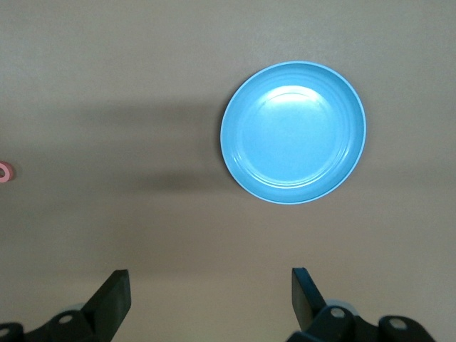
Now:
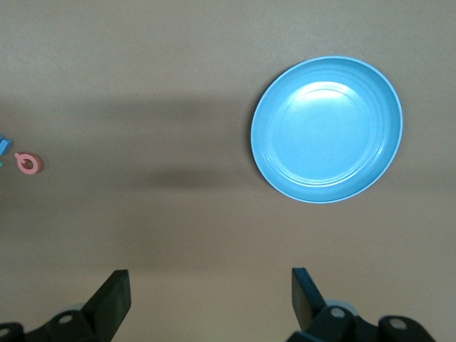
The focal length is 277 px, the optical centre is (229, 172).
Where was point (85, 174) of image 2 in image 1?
[59, 181]
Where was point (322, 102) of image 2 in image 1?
[289, 105]
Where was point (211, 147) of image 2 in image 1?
[184, 152]
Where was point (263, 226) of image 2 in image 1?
[238, 228]
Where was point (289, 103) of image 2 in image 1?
[258, 107]
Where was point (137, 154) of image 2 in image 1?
[111, 160]
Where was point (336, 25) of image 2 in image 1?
[299, 31]
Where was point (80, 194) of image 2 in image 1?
[54, 201]
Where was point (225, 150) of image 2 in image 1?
[197, 154]
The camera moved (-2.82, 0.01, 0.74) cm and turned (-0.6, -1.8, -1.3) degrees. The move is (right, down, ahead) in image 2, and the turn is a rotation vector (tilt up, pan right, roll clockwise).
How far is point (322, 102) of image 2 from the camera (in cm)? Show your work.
In image 1: (289, 105)
Lens distortion: small
With the camera's turn undone = (289, 105) rotated by (0.6, 1.8, 1.3) degrees = (300, 103)
Parallax in x = 300 - 322 = -22 px
Pixels from centre = 300 - 229 = 71 px
Depth = (focal length * move right - pixels from centre * move ahead) / parallax = (277 * (-2.82) - 71 * 0.74) / (-22) = (-781.14 - 52.54) / (-22) = -833.68 / (-22) = 37.9 cm
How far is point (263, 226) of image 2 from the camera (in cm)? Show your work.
In image 1: (238, 228)
Lens distortion: small
With the camera's turn undone = (238, 228) rotated by (0.6, 1.8, 1.3) degrees = (245, 225)
Parallax in x = 245 - 263 = -18 px
Pixels from centre = 245 - 229 = 16 px
Depth = (focal length * move right - pixels from centre * move ahead) / parallax = (277 * (-2.82) - 16 * 0.74) / (-18) = (-781.14 - 11.84) / (-18) = -792.98 / (-18) = 44.1 cm
